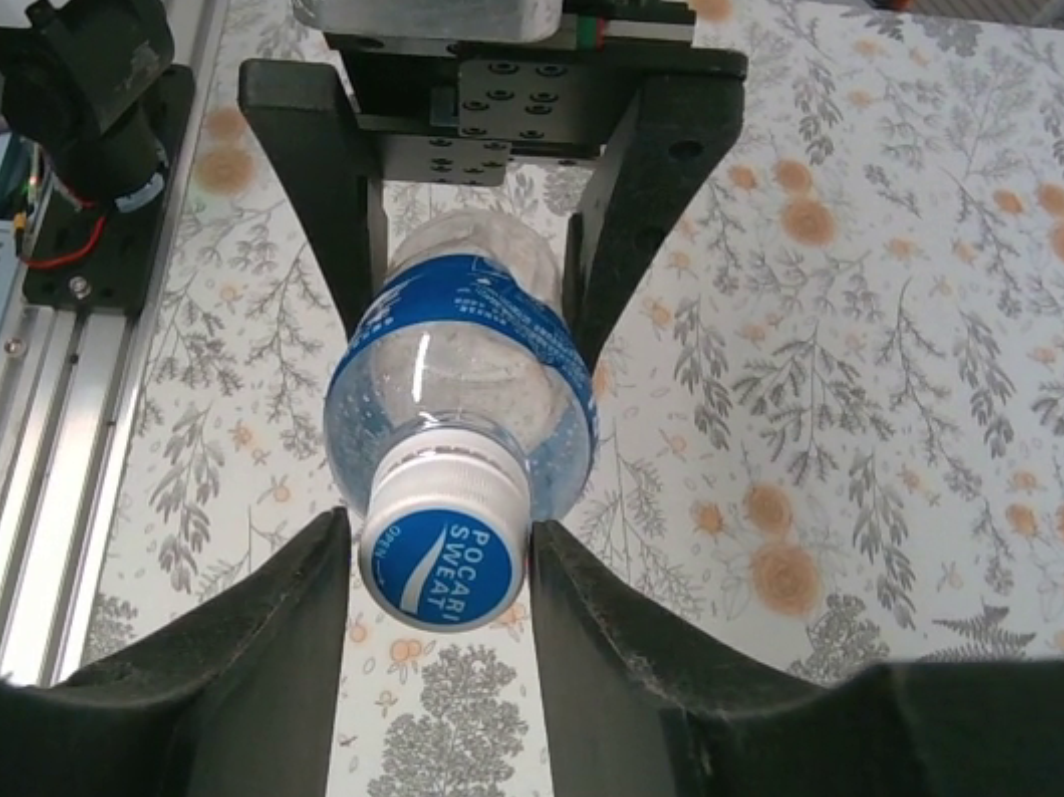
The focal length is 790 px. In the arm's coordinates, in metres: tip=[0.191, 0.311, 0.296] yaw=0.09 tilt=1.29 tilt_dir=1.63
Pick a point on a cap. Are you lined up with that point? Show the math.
Cap: pixel (450, 506)
Where the gripper would land if lowered straight down: (438, 535)
Error right in the picture ≈ 0.000 m
Error up in the picture ≈ 0.000 m
Picture right, in the arm's axes = (cos(yaw), sin(yaw)) = (cos(0.09), sin(0.09)) = (0.996, 0.090)
Picture up, in the arm's axes = (-sin(yaw), cos(yaw)) = (-0.090, 0.996)
Move = error right × picture right + error up × picture up = 0.000 × (0.996, 0.090) + 0.000 × (-0.090, 0.996) = (0.000, 0.000) m
New position = tip + move = (0.191, 0.311) + (0.000, 0.000) = (0.191, 0.311) m
Distance to move = √(0.000² + 0.000²) = 0.000 m
Lined up (within 0.02 m)? 0.000 < 0.02, so yes
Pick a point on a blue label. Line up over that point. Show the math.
Blue label: pixel (440, 567)
Where the gripper would land if lowered straight down: (438, 535)
Error right in the picture ≈ -0.001 m
Error up in the picture ≈ -0.009 m
Picture right, in the arm's axes = (cos(yaw), sin(yaw)) = (cos(0.09), sin(0.09)) = (0.996, 0.090)
Picture up, in the arm's axes = (-sin(yaw), cos(yaw)) = (-0.090, 0.996)
Move = error right × picture right + error up × picture up = -0.001 × (0.996, 0.090) + (-0.009) × (-0.090, 0.996) = (0.000, -0.009) m
New position = tip + move = (0.191, 0.311) + (0.000, -0.009) = (0.191, 0.302) m
Distance to move = √(0.000² + (-0.009)²) = 0.009 m
Lined up before moving (within 0.02 m)? 0.009 < 0.02, so yes
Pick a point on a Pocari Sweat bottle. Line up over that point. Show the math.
Pocari Sweat bottle: pixel (458, 416)
Where the gripper would land if lowered straight down: (438, 535)
Error right in the picture ≈ 0.003 m
Error up in the picture ≈ 0.024 m
Picture right, in the arm's axes = (cos(yaw), sin(yaw)) = (cos(0.09), sin(0.09)) = (0.996, 0.090)
Picture up, in the arm's axes = (-sin(yaw), cos(yaw)) = (-0.090, 0.996)
Move = error right × picture right + error up × picture up = 0.003 × (0.996, 0.090) + 0.024 × (-0.090, 0.996) = (0.001, 0.024) m
New position = tip + move = (0.191, 0.311) + (0.001, 0.024) = (0.192, 0.335) m
Distance to move = √(0.001² + 0.024²) = 0.024 m
Lined up before moving (within 0.02 m)? 0.024 ≥ 0.02, so no
